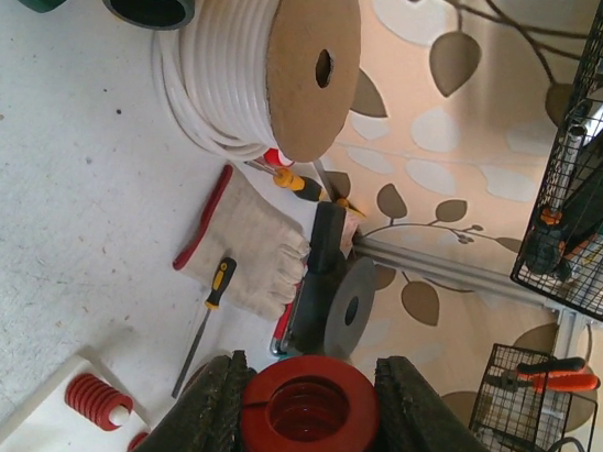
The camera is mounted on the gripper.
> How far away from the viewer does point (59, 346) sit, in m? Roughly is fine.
0.37 m
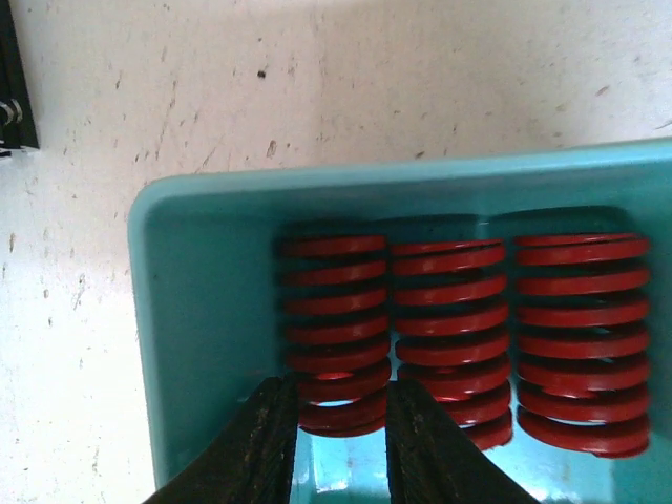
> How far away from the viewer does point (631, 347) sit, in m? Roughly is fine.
0.09 m
